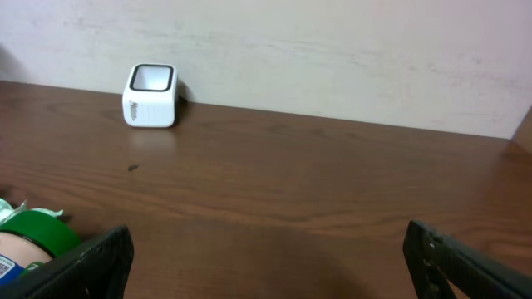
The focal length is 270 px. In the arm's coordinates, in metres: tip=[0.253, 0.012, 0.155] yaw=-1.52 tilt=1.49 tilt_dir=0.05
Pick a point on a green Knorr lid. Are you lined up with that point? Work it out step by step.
Green Knorr lid: at (32, 224)
Where the gripper would land if it went straight down: below the image
Offset right in the image: about -0.179 m
Offset up in the image: about 0.088 m
Image right, in the arm's axes = (cos(yaw), sin(yaw)) = (cos(-1.52), sin(-1.52)) = (0.051, -0.999)
Image up, in the arm's axes = (-sin(yaw), cos(yaw)) = (0.999, 0.051)
Move = offset right * image right + offset up * image up = -0.179 * (0.051, -0.999) + 0.088 * (0.999, 0.051) = (0.079, 0.183) m
New position = tip + move = (0.253, 0.012) + (0.079, 0.183) = (0.332, 0.195) m
Distance to move = sqrt(0.079^2 + 0.183^2) = 0.199 m
Lined up (within 0.02 m)? 0.199 >= 0.02, so no
